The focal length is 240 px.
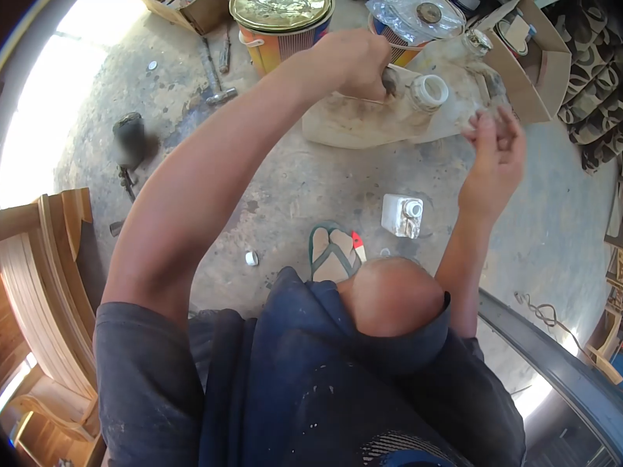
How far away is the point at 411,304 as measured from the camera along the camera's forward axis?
0.584ft

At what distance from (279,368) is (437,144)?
25.18 inches

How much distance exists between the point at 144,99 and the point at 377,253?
79.8 cm

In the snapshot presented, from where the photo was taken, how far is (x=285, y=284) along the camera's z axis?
263mm

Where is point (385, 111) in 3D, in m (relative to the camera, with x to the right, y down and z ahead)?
(0.098, -0.167, 0.286)

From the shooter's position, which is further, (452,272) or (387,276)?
(452,272)

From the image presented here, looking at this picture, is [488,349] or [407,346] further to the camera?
[488,349]

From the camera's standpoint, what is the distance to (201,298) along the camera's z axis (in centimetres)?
60.8

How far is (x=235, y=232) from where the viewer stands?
0.580 m

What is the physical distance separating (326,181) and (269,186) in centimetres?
13.6

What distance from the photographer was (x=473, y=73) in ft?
0.861

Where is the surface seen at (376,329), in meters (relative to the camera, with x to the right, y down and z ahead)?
(0.052, 0.077, 0.176)

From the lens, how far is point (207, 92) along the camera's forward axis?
49.7cm

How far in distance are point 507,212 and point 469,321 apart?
0.595 m

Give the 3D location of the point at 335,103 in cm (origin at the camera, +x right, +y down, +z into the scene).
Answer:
(2.9, -16.8, 27.8)

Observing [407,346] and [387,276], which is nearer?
[407,346]

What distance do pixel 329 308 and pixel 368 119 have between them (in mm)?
245

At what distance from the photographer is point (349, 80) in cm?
18.0

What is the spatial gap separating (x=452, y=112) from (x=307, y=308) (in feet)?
1.212

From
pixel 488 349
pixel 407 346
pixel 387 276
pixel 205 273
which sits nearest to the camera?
pixel 407 346

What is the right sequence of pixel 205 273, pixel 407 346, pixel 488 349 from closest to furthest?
1. pixel 407 346
2. pixel 205 273
3. pixel 488 349

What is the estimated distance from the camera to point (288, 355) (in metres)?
0.192

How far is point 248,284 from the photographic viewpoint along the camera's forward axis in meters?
0.613
